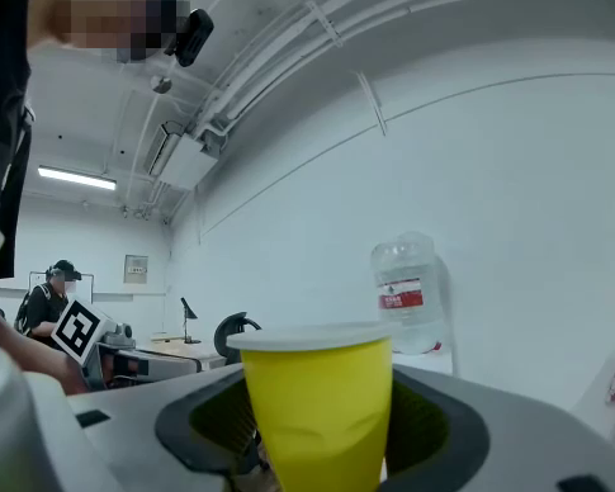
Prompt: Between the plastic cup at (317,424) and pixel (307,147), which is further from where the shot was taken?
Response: Pixel (307,147).

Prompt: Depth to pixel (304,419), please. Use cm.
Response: Approx. 6.0 centimeters.

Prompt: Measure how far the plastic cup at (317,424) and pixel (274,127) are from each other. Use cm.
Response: Approx. 208.2 centimeters.

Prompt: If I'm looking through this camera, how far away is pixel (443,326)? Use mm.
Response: Approx. 583 millimeters.

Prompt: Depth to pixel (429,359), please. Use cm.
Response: Approx. 52.9 centimeters.

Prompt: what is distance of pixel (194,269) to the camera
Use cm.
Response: Approx. 241.8 centimeters.

